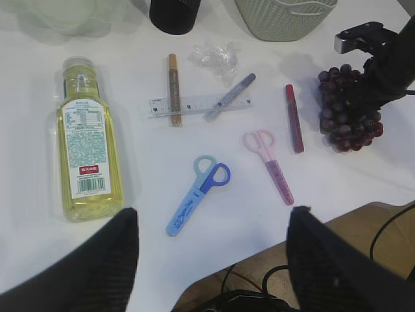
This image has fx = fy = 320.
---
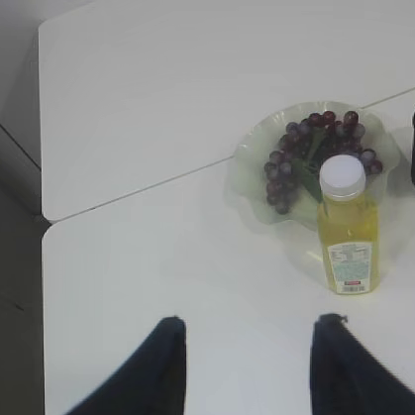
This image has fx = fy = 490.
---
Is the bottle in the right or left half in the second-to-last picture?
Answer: left
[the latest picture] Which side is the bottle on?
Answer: right
